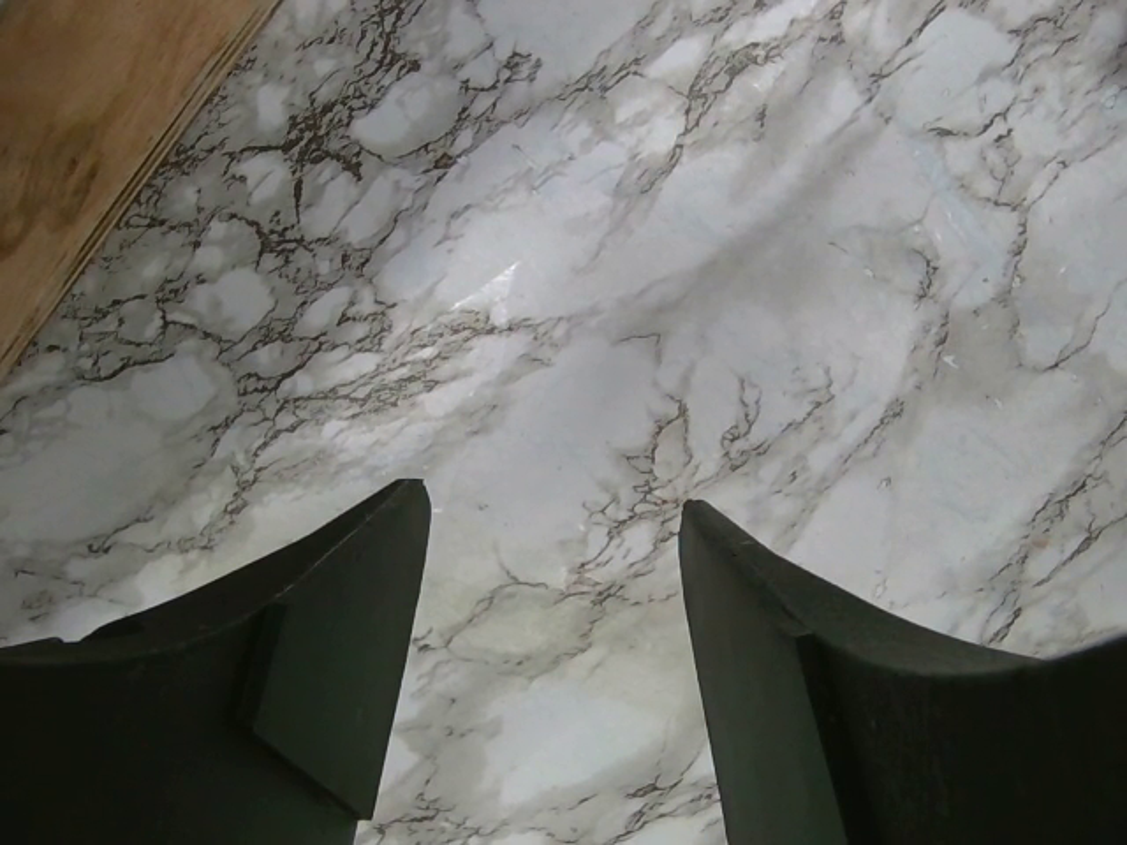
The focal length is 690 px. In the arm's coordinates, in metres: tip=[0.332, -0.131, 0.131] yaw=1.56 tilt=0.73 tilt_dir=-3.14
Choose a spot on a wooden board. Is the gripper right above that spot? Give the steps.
Wooden board: pixel (103, 78)
Spot straight below the gripper: (555, 436)
Gap right in the picture ≈ -0.150 m
Gap up in the picture ≈ 0.124 m
Picture right, in the arm's axes = (cos(yaw), sin(yaw)) = (cos(1.56), sin(1.56)) = (0.011, 1.000)
Picture up, in the arm's axes = (-sin(yaw), cos(yaw)) = (-1.000, 0.011)
Move = gap right × picture right + gap up × picture up = -0.150 × (0.011, 1.000) + 0.124 × (-1.000, 0.011) = (-0.126, -0.149) m
New position = tip + move = (0.332, -0.131) + (-0.126, -0.149) = (0.206, -0.280) m
Distance to move = √((-0.126)² + (-0.149)²) = 0.195 m
Lined up (within 0.02 m)? 0.195 ≥ 0.02, so no
